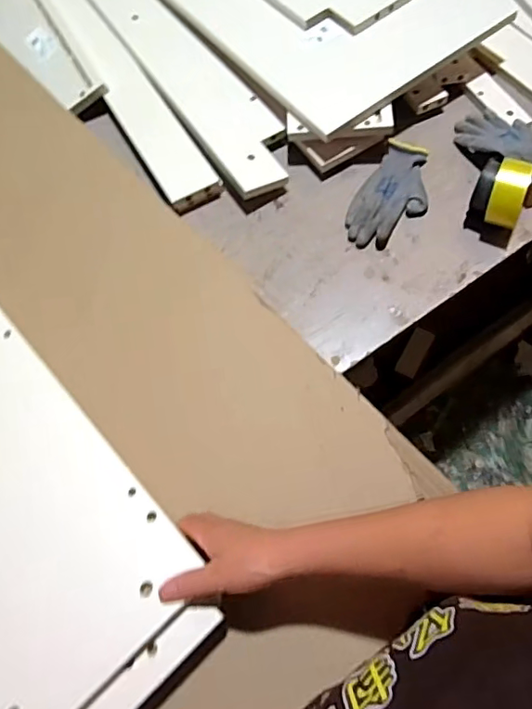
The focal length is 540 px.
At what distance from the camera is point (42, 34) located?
0.94 m

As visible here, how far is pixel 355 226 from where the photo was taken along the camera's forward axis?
783 millimetres

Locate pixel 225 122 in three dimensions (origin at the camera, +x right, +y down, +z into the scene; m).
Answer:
(-0.064, -0.377, 0.856)

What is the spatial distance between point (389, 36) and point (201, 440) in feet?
2.28

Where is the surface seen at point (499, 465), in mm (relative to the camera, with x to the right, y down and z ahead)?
(605, 285, 1356)

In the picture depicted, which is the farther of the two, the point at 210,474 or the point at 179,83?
the point at 179,83

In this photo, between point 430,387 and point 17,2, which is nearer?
point 17,2

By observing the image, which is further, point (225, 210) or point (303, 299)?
point (225, 210)

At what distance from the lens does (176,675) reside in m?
0.53

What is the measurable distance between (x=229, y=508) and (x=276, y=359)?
0.18m

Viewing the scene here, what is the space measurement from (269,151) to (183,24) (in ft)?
1.04

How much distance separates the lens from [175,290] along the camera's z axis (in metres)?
0.70

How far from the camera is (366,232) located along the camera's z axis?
77.5cm

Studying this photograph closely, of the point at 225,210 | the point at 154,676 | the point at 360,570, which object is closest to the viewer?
the point at 360,570

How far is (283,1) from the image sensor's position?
87.0 cm

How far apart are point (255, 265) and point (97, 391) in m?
0.29

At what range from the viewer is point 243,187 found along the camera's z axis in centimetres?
79.6

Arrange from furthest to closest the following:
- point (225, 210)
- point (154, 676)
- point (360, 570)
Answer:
point (225, 210), point (154, 676), point (360, 570)

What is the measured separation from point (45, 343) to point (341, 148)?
1.647ft

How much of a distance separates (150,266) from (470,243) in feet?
1.51

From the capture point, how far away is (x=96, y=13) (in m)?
0.95

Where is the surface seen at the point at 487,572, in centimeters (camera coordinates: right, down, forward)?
(16.4, 15.9, 39.2)

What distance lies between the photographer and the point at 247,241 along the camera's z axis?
81.4 centimetres
